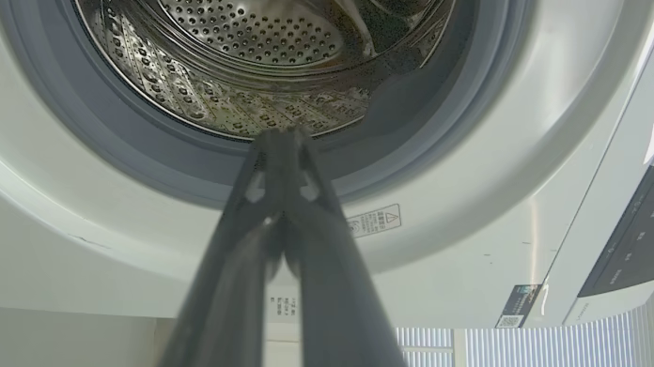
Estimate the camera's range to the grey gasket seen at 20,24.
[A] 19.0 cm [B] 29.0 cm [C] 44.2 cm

B

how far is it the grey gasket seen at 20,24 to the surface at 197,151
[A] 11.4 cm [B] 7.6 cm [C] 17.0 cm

C

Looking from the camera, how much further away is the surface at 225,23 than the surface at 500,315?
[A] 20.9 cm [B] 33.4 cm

A

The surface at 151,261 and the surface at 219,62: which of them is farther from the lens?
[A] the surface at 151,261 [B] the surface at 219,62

B

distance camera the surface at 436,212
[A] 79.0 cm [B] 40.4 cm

B

